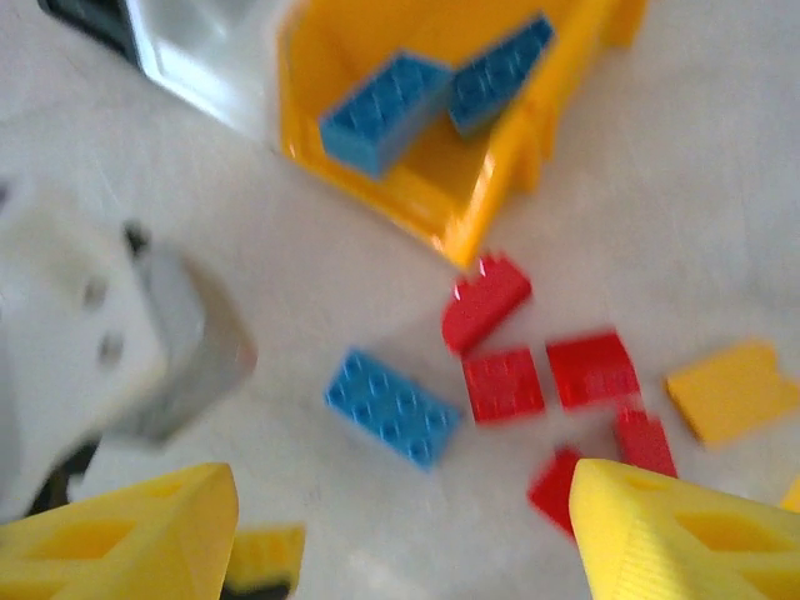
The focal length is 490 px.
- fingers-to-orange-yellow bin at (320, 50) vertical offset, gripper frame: up by 77 millimeters
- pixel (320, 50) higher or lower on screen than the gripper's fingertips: higher
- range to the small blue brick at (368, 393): 237 millimeters
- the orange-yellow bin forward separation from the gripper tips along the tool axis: 191 millimeters
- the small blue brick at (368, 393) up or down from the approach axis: down
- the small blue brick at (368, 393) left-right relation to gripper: left
